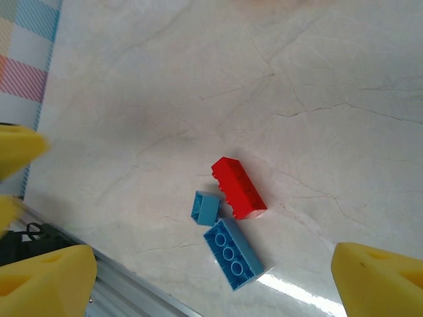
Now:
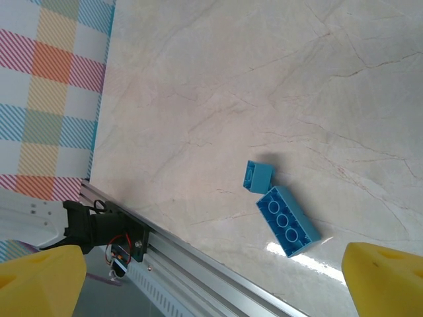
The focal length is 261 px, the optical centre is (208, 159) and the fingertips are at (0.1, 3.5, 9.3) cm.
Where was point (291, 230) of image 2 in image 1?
[236, 263]
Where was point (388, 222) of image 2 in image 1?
[322, 256]
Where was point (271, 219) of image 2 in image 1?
[218, 252]
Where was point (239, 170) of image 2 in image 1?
[187, 199]
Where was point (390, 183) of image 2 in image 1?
[324, 219]
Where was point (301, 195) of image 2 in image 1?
[246, 228]
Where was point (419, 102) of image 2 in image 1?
[346, 147]
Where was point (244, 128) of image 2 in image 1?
[193, 156]
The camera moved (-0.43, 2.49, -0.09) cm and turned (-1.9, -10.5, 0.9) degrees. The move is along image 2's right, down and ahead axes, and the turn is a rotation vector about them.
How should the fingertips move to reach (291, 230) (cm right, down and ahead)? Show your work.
Same point in image 1: (236, 263)
Lens distortion: small
Corrected for the turn = (236, 263) rotated by (1.9, 10.5, -0.9) degrees = (287, 256)
Parallax in y = 256 - 230 = 26 px
Pixels from centre = 256 - 159 = 97 px
Depth = (focal length × move down - pixels from centre × move ahead) / parallax = (261 × 2.49 - 97 × (-0.09)) / 26 = (649.89 - (-8.73)) / 26 = 658.62 / 26 = 25.3 cm
Right of the camera = (x - centre x) × depth / focal length = (291 - 208) × 25.3 / 261 = 8.0 cm
Down from the camera = (y - centre y) × depth / focal length = (230 - 159) × 25.3 / 261 = 6.9 cm
Offset = (right, down, depth) - fingertips = (8.0, 6.9, 25.3) - (0.1, 3.5, 9.3) = (7.9, 3.4, 16.0) cm
Between the fingers? no
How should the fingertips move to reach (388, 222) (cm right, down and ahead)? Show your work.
Same point in image 1: (322, 256)
Lens distortion: small
Corrected for the turn = (322, 256) rotated by (1.9, 10.5, -0.9) degrees = (384, 254)
Parallax in y = 254 - 222 = 32 px
Pixels from centre = 254 - 159 = 95 px
Depth = (focal length × move down - pixels from centre × move ahead) / parallax = (261 × 2.49 - 95 × (-0.09)) / 32 = (649.89 - (-8.55)) / 32 = 658.44 / 32 = 20.6 cm
Right of the camera ≈ 14.5 cm
Down from the camera ≈ 5.1 cm
Offset = (right, down, depth) - fingertips = (14.5, 5.1, 20.6) - (0.1, 3.5, 9.3) = (14.4, 1.6, 11.3) cm
Between the fingers? no
